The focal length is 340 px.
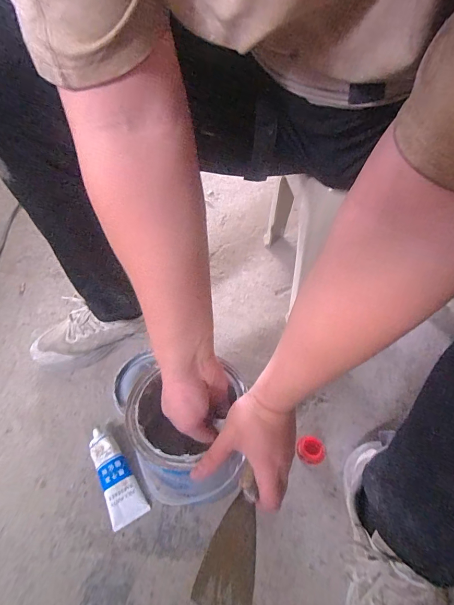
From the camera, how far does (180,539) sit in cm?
46.1

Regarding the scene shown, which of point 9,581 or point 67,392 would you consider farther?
point 67,392

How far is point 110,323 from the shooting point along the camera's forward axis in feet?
1.977

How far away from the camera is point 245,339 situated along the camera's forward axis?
2.209 feet

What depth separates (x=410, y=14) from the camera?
0.652 ft

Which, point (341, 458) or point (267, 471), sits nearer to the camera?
point (267, 471)

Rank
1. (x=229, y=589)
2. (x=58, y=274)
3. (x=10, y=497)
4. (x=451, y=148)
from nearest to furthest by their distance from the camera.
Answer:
1. (x=451, y=148)
2. (x=229, y=589)
3. (x=10, y=497)
4. (x=58, y=274)

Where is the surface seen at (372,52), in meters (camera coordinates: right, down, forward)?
(0.098, -0.168, 0.228)

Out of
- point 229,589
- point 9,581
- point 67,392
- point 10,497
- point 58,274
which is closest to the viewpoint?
point 229,589

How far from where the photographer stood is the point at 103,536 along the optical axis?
47.2 centimetres

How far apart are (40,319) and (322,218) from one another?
2.094 feet

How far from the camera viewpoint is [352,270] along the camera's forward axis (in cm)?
22.6

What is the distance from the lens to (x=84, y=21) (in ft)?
0.691

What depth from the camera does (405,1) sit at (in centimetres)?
19.6

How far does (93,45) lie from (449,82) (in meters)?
0.209

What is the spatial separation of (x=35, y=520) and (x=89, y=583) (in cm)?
12.2

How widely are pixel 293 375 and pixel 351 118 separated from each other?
26.8 cm

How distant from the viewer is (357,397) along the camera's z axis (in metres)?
0.582

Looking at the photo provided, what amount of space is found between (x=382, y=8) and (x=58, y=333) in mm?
650

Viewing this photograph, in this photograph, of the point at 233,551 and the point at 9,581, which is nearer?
the point at 233,551

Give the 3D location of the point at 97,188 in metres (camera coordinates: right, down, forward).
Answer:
(-0.110, -0.097, 0.288)

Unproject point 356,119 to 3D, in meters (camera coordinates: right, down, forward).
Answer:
(0.132, -0.187, 0.347)

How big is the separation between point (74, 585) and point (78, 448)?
179mm
